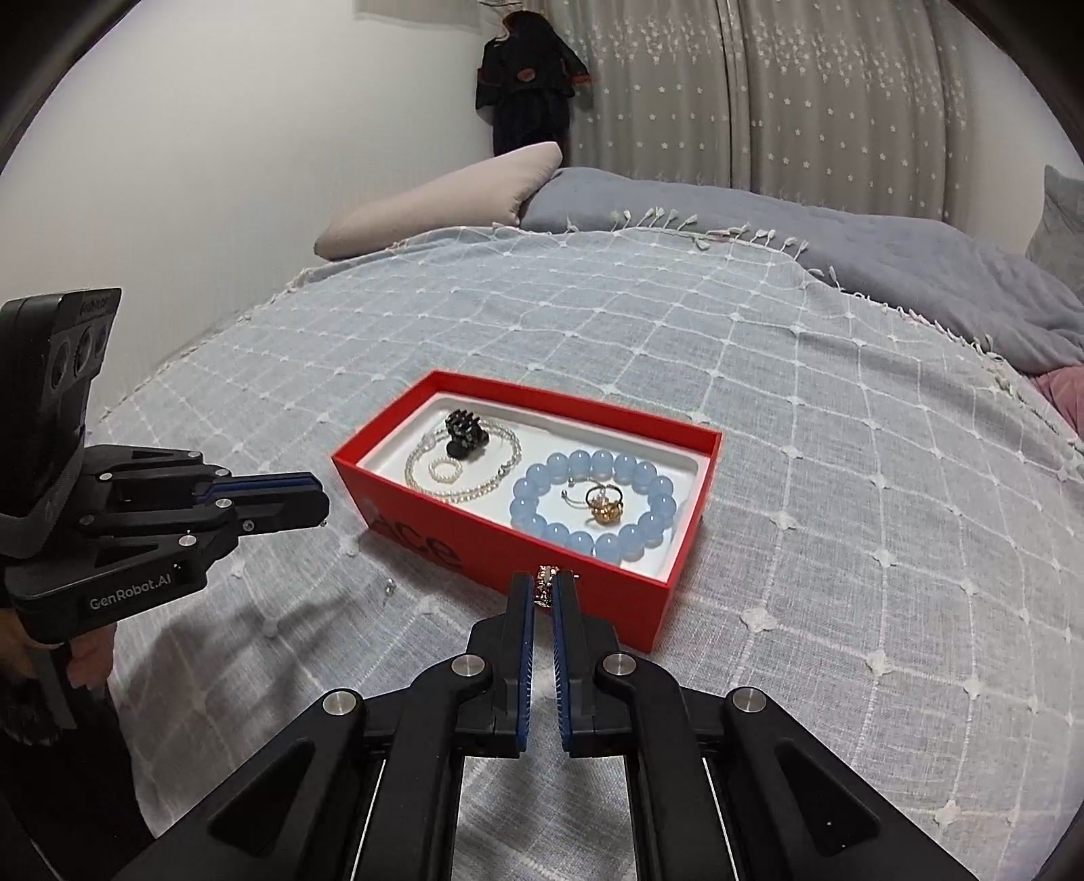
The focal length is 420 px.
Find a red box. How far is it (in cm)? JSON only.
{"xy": [483, 549], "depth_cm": 17.5}
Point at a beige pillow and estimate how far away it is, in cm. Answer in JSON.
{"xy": [483, 194], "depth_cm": 77.9}
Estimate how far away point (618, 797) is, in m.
0.12
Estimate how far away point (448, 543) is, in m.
0.19
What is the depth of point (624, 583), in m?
0.14
